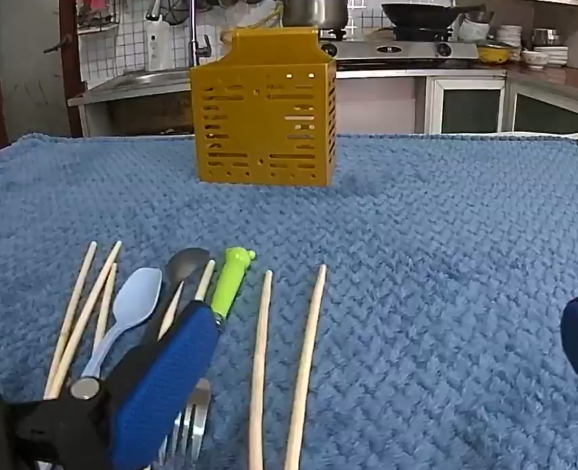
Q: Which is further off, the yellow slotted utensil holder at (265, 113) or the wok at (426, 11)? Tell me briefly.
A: The wok, by depth.
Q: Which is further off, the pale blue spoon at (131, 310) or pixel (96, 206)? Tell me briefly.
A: Pixel (96, 206), by depth.
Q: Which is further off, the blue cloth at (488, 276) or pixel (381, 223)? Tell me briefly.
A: Pixel (381, 223), by depth.
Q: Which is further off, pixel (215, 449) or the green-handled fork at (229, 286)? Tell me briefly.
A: The green-handled fork at (229, 286), by depth.
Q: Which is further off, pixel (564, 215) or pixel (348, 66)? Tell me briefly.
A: Pixel (348, 66), by depth.
